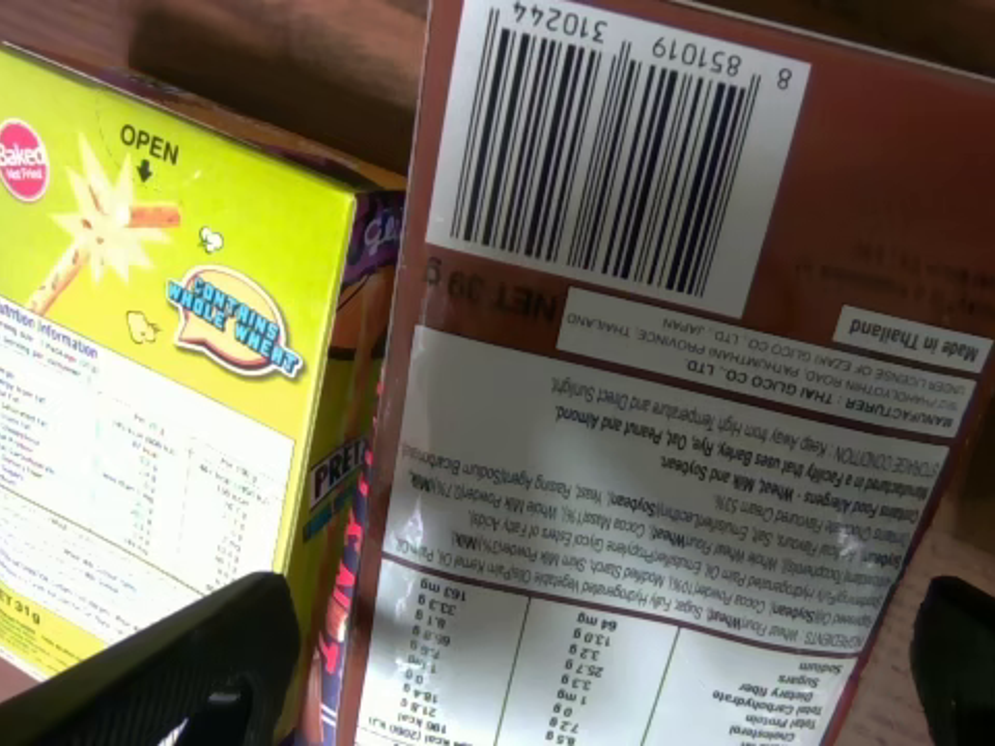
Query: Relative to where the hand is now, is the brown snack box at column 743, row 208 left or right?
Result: Right, as far as I can tell.
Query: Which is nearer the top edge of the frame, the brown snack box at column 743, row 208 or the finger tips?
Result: The brown snack box at column 743, row 208 is nearer the top of the frame than the finger tips.
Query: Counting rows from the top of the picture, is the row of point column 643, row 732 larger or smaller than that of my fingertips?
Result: The row number is larger for point column 643, row 732.
